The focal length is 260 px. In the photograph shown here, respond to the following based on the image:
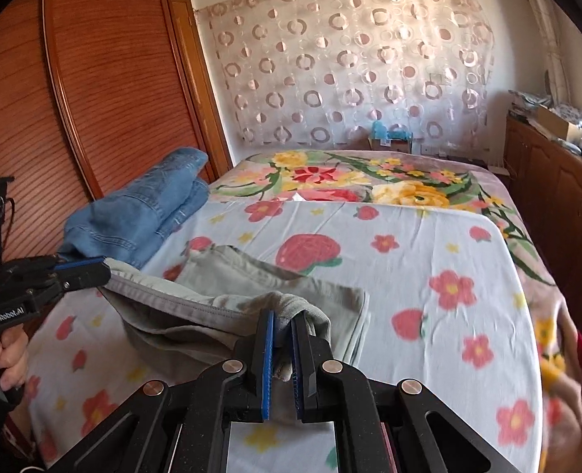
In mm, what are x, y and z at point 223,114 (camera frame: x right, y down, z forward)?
(-589, -1101, 2102)

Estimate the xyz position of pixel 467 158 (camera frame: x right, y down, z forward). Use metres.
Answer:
(1.302, -0.596, 1.542)

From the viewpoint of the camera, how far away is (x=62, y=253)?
0.279m

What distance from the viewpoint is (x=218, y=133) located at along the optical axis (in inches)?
82.58

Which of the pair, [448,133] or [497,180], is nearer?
[497,180]

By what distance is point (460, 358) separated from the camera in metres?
0.177

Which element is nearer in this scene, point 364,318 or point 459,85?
point 364,318

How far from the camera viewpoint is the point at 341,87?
5.484ft

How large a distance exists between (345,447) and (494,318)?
0.808 ft

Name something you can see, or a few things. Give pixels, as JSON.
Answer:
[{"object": "pants", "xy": [266, 284]}, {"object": "wooden wardrobe", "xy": [74, 92]}]

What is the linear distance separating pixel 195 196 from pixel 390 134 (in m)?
1.659

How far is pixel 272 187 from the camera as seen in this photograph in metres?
1.103

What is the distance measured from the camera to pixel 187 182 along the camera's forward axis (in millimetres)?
412

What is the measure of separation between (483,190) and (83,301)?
1.338 meters

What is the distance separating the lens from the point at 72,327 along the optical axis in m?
0.275

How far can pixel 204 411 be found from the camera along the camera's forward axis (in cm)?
5.7

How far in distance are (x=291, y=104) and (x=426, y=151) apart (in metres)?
1.098

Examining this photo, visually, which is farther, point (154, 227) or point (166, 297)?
point (154, 227)
